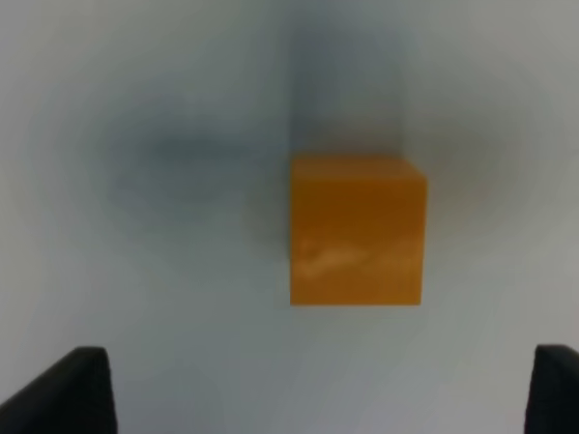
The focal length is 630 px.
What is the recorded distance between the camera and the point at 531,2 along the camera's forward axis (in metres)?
0.21

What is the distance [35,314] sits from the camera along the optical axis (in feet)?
0.74

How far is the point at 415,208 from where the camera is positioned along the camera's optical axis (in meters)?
0.18

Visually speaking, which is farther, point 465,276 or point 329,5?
point 465,276

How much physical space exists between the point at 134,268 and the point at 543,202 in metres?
0.15

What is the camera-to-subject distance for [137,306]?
0.23 meters

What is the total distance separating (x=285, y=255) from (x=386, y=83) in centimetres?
6.9

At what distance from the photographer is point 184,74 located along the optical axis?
0.686 feet

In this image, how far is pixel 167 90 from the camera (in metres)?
0.21

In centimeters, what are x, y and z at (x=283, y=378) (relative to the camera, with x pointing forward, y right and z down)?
(23.4, -0.2, 6.0)

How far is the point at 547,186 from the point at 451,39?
0.06 metres

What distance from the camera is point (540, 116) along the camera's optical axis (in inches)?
8.42

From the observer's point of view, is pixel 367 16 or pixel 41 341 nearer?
pixel 367 16

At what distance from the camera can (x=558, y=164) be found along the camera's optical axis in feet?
0.71

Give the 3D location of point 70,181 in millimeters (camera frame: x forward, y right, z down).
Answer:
(216, -74, -12)

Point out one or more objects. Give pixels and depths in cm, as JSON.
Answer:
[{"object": "orange cube", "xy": [357, 230], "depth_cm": 18.3}]

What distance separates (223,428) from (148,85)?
127 mm
